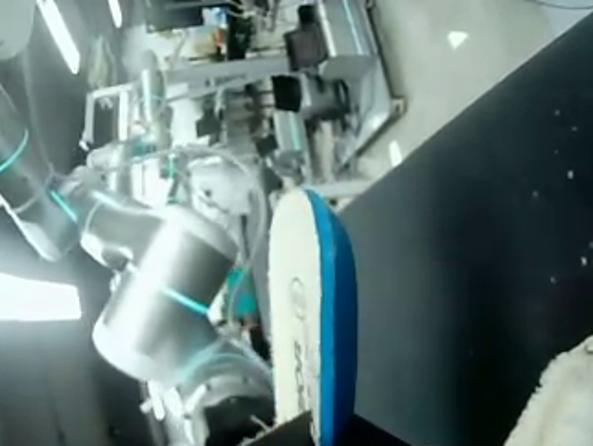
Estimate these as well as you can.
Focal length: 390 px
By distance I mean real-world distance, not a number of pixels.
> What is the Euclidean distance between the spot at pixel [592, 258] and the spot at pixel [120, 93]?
around 219.9 cm
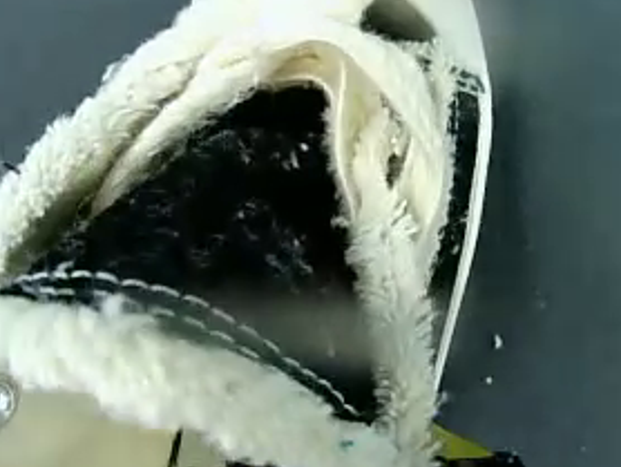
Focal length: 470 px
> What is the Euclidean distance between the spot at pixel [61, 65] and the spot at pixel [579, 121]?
around 20.2 cm
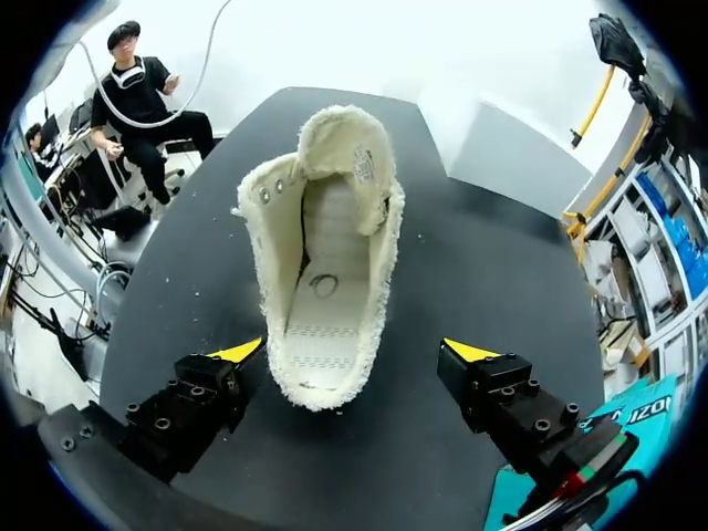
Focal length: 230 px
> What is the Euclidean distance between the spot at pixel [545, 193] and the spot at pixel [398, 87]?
around 128.5 cm
